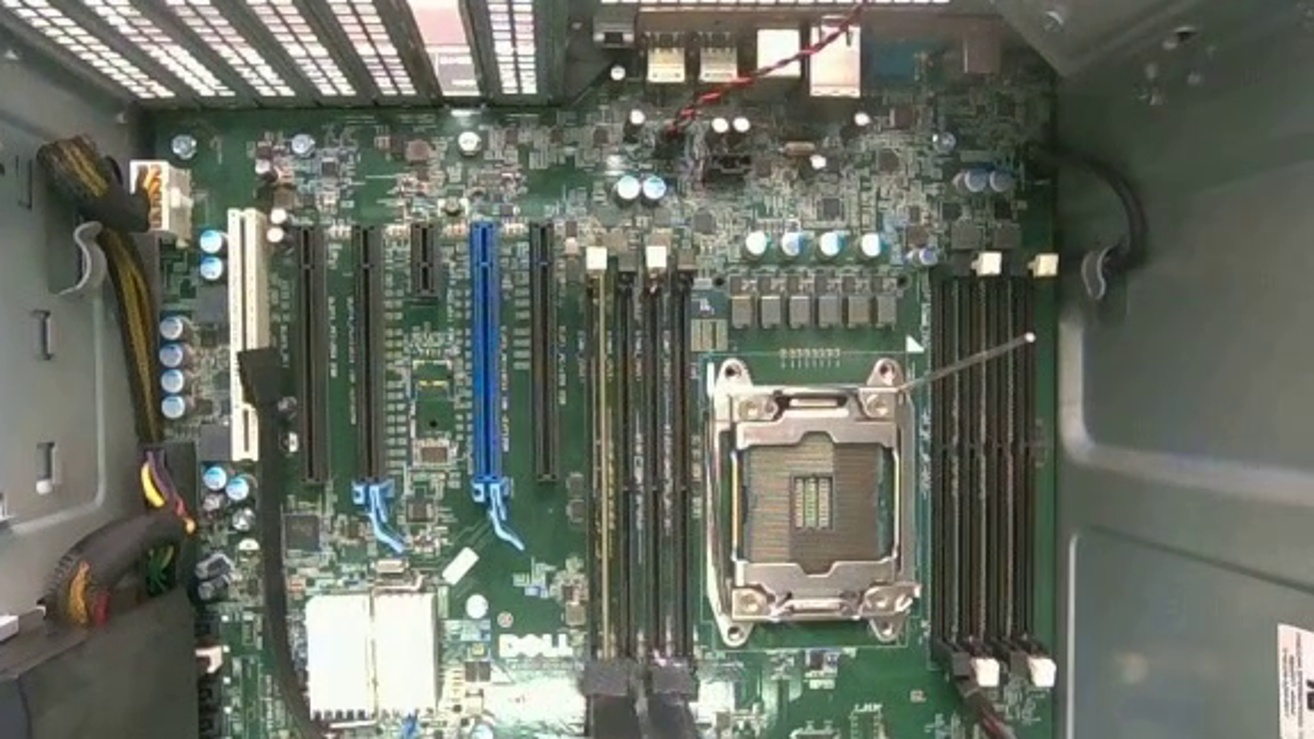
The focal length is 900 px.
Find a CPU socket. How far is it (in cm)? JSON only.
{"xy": [808, 464], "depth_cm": 32.3}
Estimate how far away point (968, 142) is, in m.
0.326
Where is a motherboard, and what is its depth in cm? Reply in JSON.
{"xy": [617, 354], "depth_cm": 32.1}
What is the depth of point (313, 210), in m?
0.319
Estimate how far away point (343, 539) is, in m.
0.322
